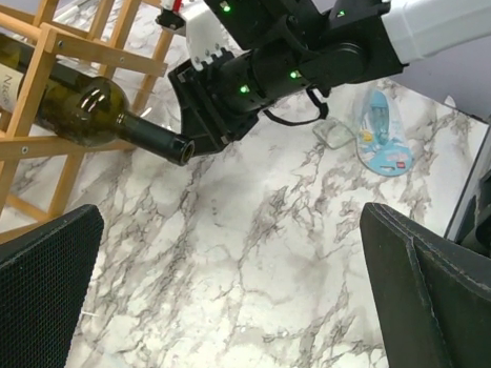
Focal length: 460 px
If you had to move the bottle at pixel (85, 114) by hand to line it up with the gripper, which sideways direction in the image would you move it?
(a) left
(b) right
(b)

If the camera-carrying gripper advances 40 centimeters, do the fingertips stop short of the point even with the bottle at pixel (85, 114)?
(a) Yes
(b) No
(b)

